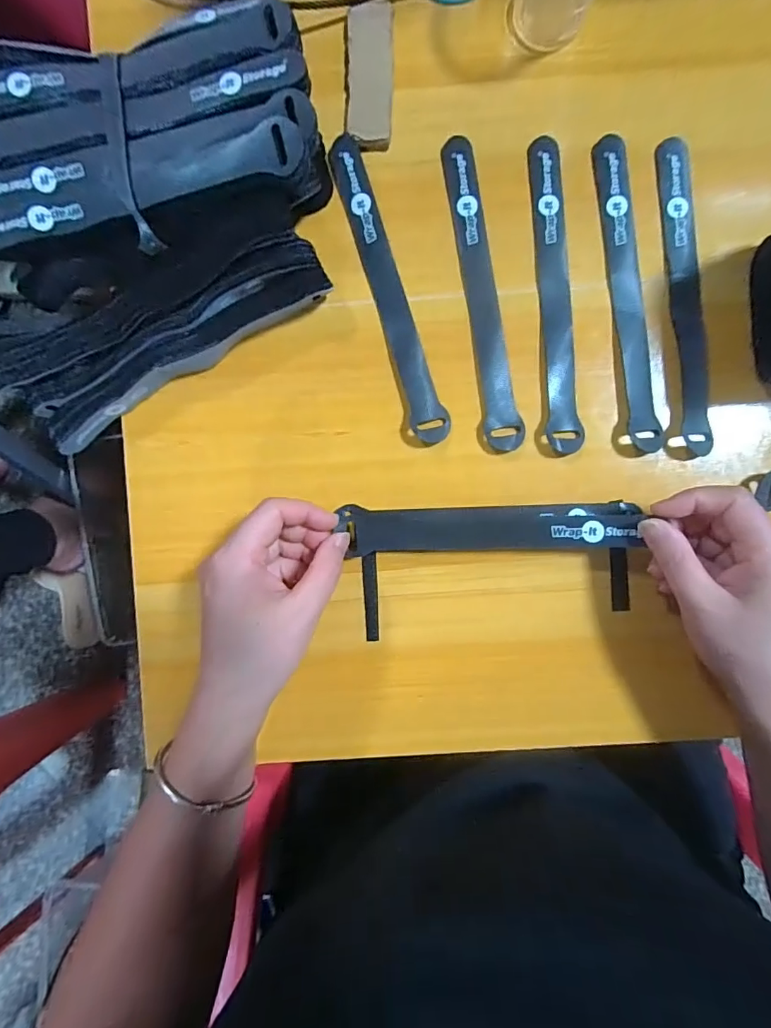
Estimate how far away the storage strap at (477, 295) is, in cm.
31.1
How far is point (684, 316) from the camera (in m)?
0.302
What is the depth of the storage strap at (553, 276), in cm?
31.0
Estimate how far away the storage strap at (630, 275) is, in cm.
30.7
